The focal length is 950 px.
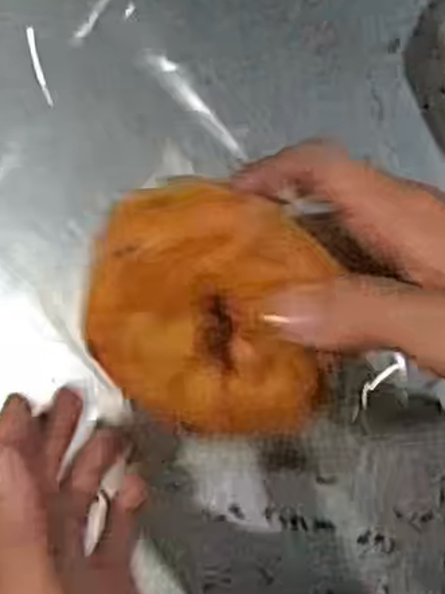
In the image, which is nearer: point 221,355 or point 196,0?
point 221,355

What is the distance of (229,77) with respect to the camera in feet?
1.532

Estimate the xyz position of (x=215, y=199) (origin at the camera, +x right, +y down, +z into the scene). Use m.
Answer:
(-0.002, -0.031, 0.301)

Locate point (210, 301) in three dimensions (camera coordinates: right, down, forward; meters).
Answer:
(-0.004, 0.001, 0.311)

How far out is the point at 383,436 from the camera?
438 mm

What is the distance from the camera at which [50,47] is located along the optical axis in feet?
1.554

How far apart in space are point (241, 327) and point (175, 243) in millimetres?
38

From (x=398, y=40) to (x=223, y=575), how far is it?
0.883ft

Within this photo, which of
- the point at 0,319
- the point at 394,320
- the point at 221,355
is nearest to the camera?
the point at 394,320

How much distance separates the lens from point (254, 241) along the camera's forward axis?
304 mm

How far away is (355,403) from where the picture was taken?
1.439 ft

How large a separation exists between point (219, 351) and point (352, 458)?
5.75 inches

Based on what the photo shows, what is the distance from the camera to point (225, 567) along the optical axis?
43.6cm

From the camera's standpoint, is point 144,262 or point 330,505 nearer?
point 144,262

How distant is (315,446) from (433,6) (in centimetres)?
22.4

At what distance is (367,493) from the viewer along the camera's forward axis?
43.8cm

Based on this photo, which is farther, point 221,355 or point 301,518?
point 301,518

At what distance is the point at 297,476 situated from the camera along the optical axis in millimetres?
440

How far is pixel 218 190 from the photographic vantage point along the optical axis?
0.302 metres

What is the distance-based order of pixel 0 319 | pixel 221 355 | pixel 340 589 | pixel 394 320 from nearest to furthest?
pixel 394 320 < pixel 221 355 < pixel 340 589 < pixel 0 319

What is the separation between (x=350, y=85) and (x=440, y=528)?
216 millimetres

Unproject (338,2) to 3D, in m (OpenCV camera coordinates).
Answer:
(0.058, -0.148, 0.470)

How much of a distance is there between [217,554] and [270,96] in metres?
0.221
